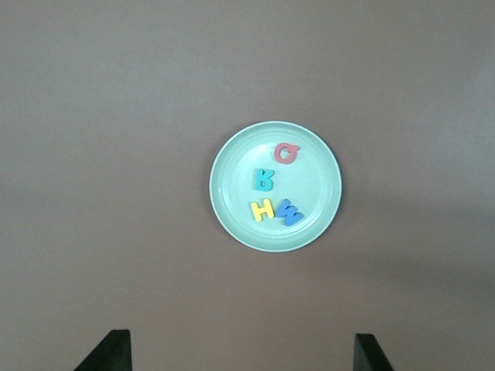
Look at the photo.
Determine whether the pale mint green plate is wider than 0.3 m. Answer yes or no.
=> no
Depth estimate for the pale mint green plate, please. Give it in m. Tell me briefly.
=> The pale mint green plate sits about 0.590 m away.
